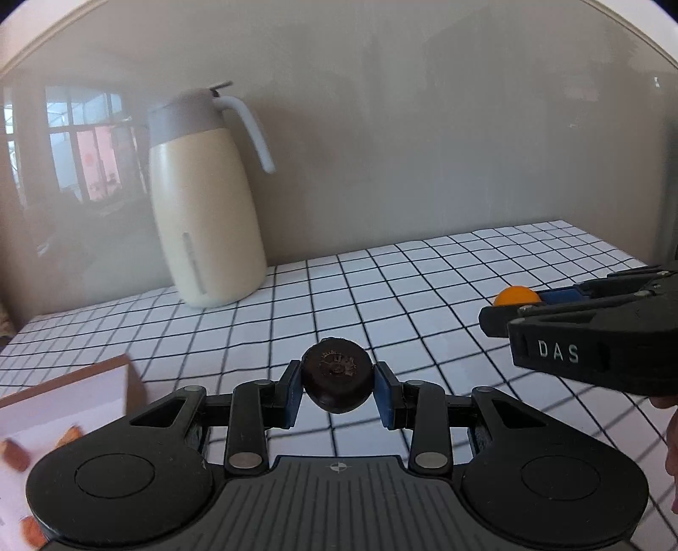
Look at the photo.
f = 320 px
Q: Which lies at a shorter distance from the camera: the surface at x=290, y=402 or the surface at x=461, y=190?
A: surface at x=290, y=402
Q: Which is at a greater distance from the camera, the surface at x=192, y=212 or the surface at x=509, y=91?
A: surface at x=509, y=91
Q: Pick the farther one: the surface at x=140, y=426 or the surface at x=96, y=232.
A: surface at x=96, y=232
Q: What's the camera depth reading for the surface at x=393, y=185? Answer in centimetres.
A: 46.5
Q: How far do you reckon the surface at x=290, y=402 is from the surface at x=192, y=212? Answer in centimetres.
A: 29.6
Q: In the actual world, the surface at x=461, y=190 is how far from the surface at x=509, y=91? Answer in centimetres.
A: 21.4
